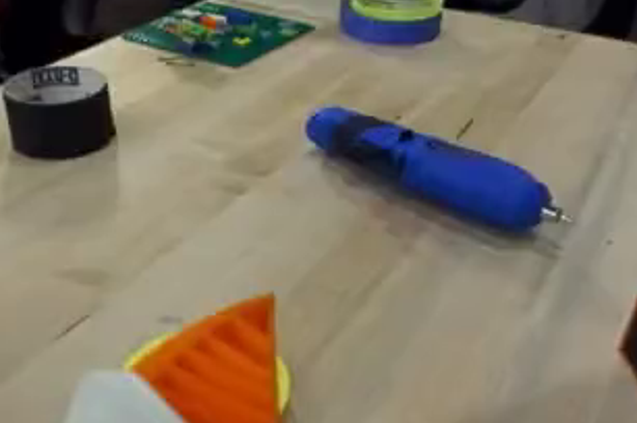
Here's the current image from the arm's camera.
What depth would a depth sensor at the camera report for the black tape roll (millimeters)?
608 millimeters
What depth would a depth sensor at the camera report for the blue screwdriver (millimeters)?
537 millimeters
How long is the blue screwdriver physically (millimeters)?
213 millimeters
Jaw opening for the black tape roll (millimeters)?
79 millimeters
